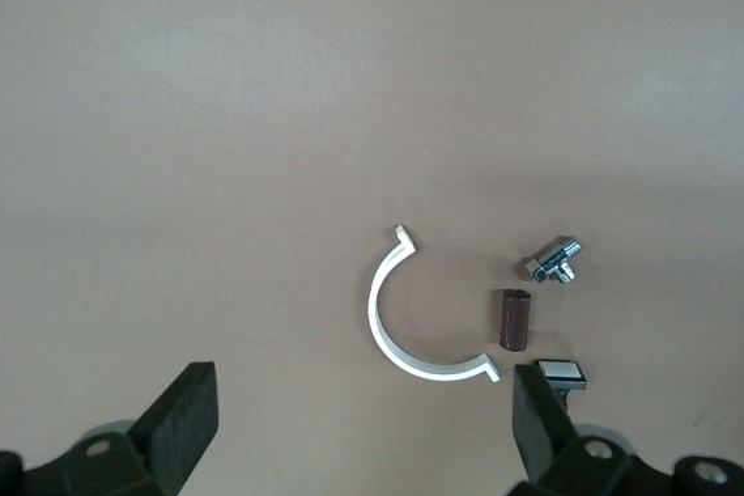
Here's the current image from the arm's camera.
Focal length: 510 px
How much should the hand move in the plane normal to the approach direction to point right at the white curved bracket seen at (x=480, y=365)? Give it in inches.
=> right by 4.0 in / down by 5.9 in
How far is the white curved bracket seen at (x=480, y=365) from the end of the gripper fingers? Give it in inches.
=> about 16.5 in
